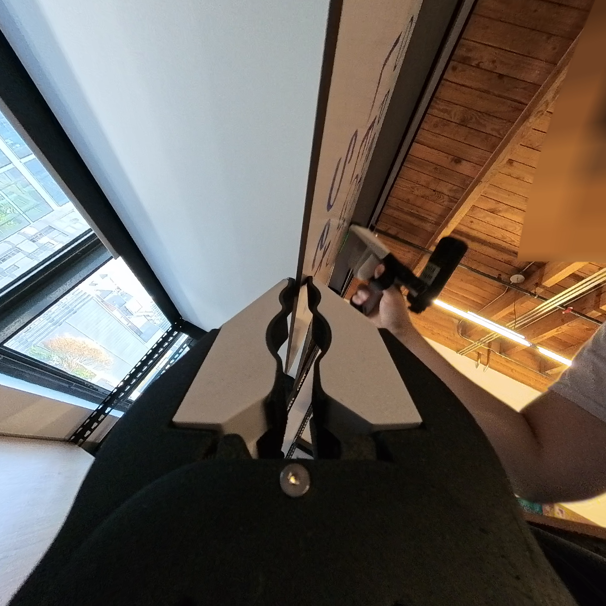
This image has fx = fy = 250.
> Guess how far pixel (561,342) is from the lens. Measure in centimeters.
About 359.1cm
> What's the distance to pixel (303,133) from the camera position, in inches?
About 4.2in
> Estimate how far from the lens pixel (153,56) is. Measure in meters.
About 0.237m
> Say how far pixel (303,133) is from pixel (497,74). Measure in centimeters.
About 306.3cm
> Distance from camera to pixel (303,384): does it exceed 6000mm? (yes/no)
No
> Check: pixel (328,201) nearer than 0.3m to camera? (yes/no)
Yes
